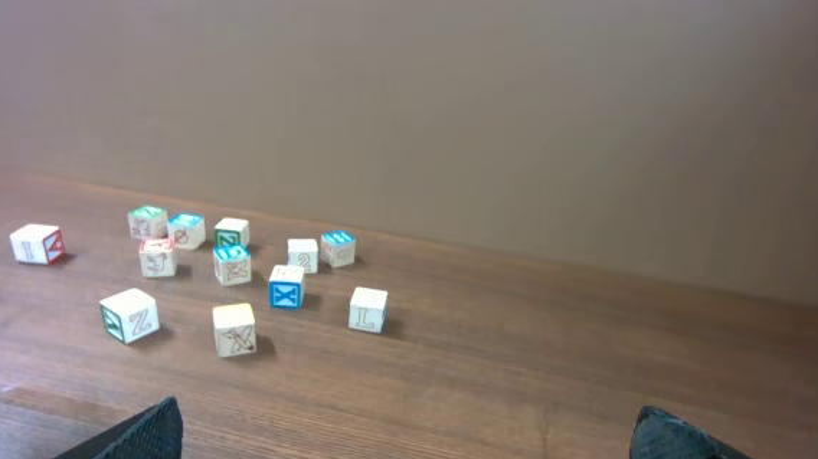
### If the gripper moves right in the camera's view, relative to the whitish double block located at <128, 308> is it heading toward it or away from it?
away from it

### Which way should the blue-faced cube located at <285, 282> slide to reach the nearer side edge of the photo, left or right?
left

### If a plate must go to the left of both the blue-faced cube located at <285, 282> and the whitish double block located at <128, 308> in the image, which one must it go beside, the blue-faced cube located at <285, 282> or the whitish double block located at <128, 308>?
the whitish double block

